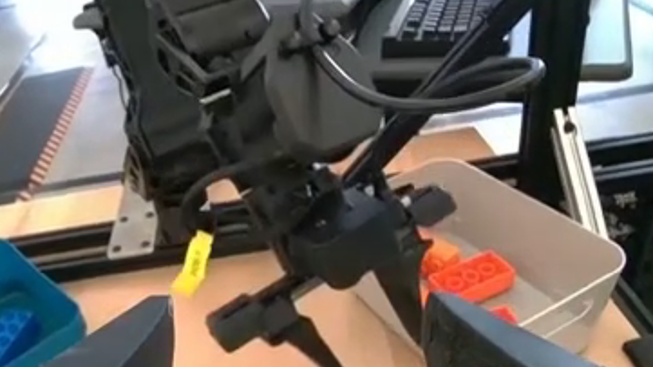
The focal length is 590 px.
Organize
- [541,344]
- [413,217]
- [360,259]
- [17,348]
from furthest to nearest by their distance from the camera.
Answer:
[17,348] > [413,217] > [360,259] > [541,344]

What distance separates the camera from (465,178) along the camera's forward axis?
0.547 metres

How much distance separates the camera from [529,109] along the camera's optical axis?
57.8 cm

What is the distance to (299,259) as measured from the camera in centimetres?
35.8

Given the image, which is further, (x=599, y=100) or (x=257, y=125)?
(x=599, y=100)

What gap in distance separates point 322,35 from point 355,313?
0.914 ft

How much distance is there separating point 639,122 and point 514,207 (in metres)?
2.151

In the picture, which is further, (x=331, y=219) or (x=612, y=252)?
(x=612, y=252)

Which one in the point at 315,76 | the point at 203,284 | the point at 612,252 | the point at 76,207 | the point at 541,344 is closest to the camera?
the point at 541,344

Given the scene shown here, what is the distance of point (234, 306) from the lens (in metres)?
0.355

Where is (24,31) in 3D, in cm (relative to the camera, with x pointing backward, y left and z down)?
(-455.9, 245.5, -124.4)

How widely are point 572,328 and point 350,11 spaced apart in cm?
51.4

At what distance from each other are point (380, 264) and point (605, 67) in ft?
1.556

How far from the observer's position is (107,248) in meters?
0.603

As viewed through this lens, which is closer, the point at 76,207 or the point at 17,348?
the point at 17,348

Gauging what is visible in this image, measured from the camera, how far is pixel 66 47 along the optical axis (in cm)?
412.1

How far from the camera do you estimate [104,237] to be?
0.620 meters

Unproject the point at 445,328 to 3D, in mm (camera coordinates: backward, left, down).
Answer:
(-99, -19, 24)

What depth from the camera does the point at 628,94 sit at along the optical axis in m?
2.600

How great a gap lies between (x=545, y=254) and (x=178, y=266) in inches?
13.44

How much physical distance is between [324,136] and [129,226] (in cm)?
38.4

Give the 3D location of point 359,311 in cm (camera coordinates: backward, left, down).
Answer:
(-51.6, -2.7, 11.3)

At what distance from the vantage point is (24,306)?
540mm
